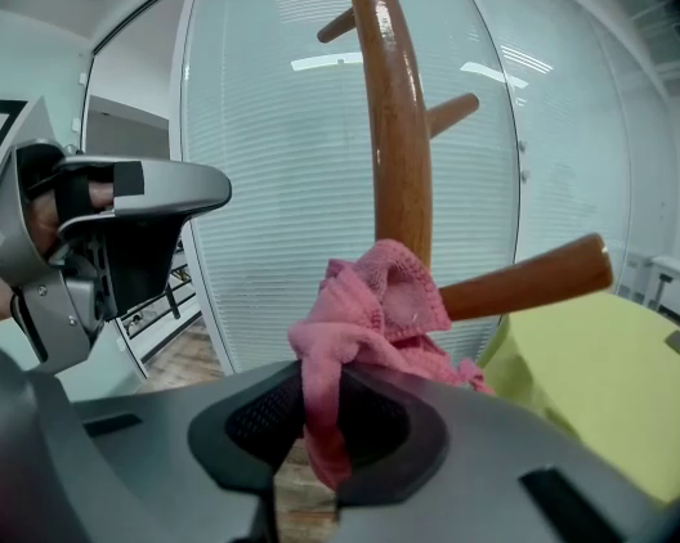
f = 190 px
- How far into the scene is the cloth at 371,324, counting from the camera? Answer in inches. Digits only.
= 3.8
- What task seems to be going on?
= A pink cloth is being hung on or taken off a wooden rack with a gripper.
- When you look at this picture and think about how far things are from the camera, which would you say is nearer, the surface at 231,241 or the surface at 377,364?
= surface at 377,364
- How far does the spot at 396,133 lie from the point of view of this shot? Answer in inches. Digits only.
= 4.1
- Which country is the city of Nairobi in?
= Kenya
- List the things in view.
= Gripper, pink cloth, wooden rack, glass partition, blinds, yellow-green surface, another handheld device
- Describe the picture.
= A gripper holds a pink cloth beside a wooden rack with pegs, in front of a glass partition with blinds.
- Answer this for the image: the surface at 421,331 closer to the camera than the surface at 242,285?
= yes
